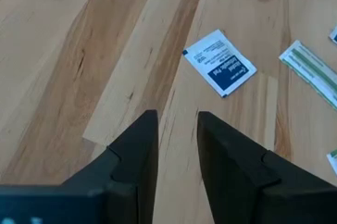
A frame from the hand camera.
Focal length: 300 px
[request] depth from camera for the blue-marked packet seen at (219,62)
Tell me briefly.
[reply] I'd estimate 251 mm.
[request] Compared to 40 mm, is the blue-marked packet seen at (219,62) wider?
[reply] Yes.
